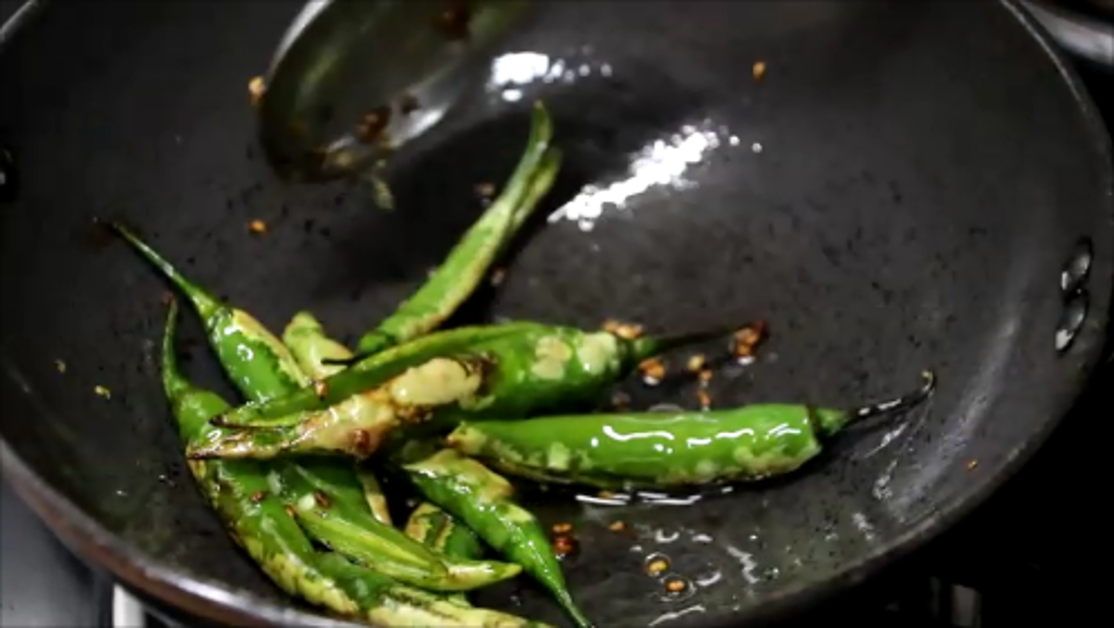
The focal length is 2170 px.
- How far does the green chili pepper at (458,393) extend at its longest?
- Around 101mm long.
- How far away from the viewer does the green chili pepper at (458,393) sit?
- Maybe 401mm.
